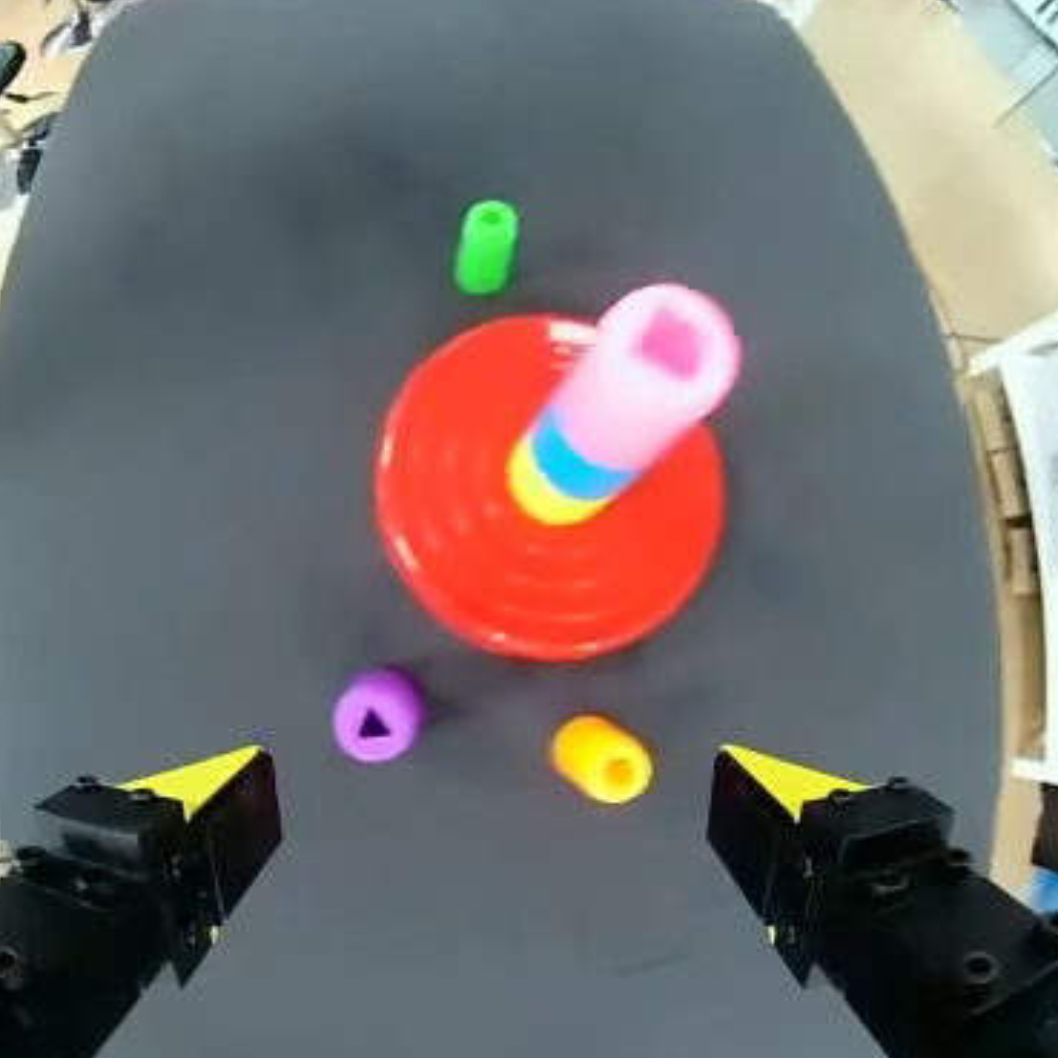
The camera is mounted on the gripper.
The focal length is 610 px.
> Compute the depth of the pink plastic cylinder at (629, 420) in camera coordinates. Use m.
0.156
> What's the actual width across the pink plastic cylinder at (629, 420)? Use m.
0.035
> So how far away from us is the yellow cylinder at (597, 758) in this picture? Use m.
0.238
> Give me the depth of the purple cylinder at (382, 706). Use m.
0.228
